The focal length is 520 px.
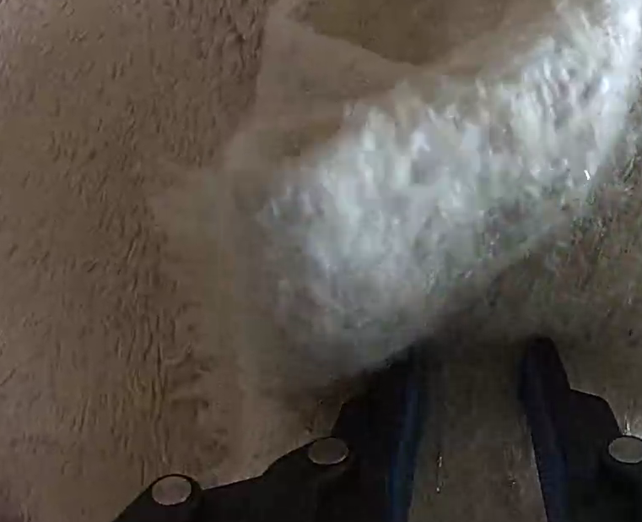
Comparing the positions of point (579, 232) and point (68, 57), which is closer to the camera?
point (579, 232)

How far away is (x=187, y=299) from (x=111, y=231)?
3.0cm

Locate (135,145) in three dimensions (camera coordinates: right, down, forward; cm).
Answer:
(-5.5, -3.1, 14.0)

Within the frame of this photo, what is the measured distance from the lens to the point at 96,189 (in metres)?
0.140

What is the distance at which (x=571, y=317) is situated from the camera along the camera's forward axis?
0.107 metres

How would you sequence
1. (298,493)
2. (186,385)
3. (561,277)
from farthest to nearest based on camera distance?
(186,385)
(561,277)
(298,493)

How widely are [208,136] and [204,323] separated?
1.99 inches

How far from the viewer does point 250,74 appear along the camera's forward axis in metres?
0.141

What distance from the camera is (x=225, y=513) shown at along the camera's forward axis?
0.261 feet

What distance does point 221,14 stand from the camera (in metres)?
0.141

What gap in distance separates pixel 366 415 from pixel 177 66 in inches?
4.27

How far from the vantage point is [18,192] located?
137 millimetres

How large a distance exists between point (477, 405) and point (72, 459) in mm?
124

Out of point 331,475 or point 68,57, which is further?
point 68,57

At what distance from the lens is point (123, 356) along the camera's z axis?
0.465 ft

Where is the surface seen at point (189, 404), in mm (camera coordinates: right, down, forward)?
(-39, 40, 141)

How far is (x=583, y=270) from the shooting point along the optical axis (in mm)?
101

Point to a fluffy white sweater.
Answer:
(630, 115)
